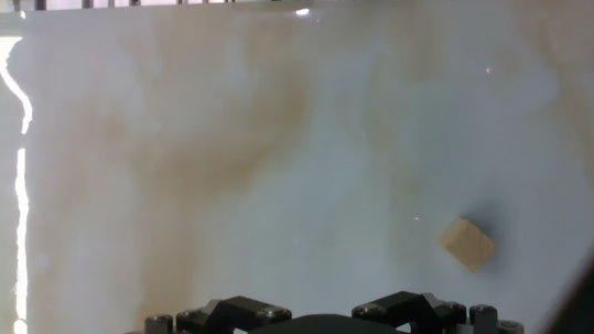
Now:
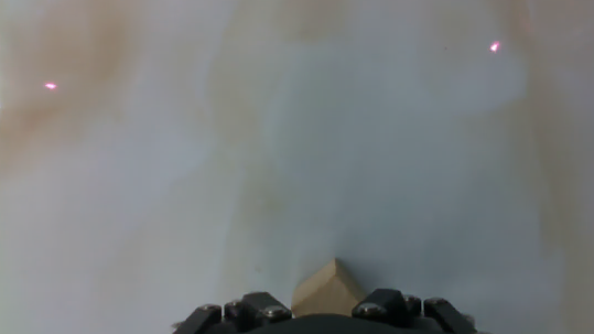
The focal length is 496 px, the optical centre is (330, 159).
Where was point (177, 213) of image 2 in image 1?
[355, 206]
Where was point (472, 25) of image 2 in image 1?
[519, 59]
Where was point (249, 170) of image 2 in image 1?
[396, 171]
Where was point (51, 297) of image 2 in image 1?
[281, 275]
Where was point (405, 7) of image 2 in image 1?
[476, 55]
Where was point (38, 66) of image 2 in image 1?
[256, 128]
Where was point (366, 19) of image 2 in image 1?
[454, 66]
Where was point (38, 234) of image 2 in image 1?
[268, 235]
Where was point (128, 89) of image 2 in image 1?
[314, 133]
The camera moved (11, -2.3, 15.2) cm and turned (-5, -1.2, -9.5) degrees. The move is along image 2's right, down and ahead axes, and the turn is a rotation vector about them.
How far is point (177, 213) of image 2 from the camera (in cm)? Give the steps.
In image 1: (355, 206)
Lens distortion: small
With the camera's turn undone = (355, 206) rotated by (5, 1.2, 9.5) degrees = (361, 167)
Disparity in x = 361 - 177 = 184 px
Pixels from centre = 361 - 330 = 31 px
Depth = (focal length * move right - pixels from centre * move ahead) / disparity = (496 * 11 - 31 * 15.2) / 184 = (5456 - 471.2) / 184 = 4984.8 / 184 = 27.1 cm
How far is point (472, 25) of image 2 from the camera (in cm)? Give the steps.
In image 1: (519, 59)
Lens distortion: small
With the camera's turn undone = (519, 59) rotated by (5, 1.2, 9.5) degrees = (553, 47)
Disparity in x = 553 - 472 = 81 px
Pixels from centre = 553 - 330 = 223 px
Depth = (focal length * move right - pixels from centre * move ahead) / disparity = (496 * 11 - 223 * 15.2) / 81 = (5456 - 3389.6) / 81 = 2066.4 / 81 = 25.5 cm
